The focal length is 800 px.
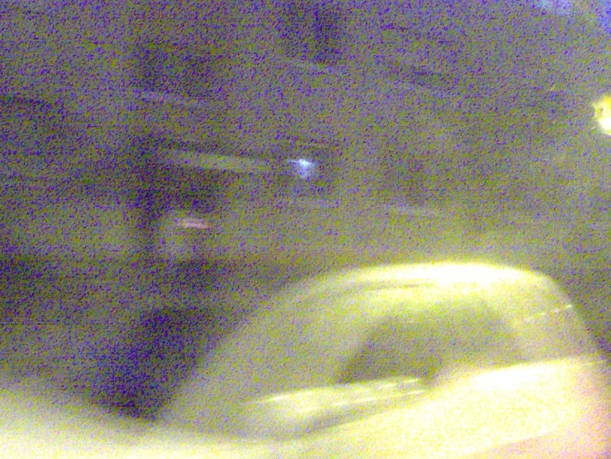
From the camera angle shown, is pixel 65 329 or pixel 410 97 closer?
pixel 65 329

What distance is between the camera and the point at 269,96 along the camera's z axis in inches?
627

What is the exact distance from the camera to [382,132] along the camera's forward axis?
18.1 m

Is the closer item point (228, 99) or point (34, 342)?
point (34, 342)

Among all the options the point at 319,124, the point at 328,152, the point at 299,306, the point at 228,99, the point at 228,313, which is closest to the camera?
the point at 299,306

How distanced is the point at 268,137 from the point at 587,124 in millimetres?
11595

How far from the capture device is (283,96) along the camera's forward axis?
16162 mm

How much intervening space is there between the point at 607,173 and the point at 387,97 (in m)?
9.49

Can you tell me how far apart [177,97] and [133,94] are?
4.16 ft

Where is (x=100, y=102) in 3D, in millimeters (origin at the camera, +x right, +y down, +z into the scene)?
(-3525, -2092, 13511)

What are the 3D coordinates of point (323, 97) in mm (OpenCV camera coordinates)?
(331, -2639, 16870)

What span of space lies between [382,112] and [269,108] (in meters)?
3.24

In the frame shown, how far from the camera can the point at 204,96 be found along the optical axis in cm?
1547

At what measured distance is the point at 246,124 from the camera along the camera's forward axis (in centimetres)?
1557

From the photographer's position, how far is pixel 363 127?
17.7 metres

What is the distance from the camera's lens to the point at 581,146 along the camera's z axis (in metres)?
23.4

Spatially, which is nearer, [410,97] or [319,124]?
[319,124]

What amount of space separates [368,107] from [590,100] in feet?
29.6

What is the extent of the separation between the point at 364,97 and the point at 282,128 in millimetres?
2447

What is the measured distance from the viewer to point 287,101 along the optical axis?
53.3 ft

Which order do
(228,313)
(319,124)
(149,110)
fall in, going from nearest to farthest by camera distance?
(228,313) → (149,110) → (319,124)

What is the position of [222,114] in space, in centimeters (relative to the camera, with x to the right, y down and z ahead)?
(-165, -215, 1555)

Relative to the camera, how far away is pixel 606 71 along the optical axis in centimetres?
2425
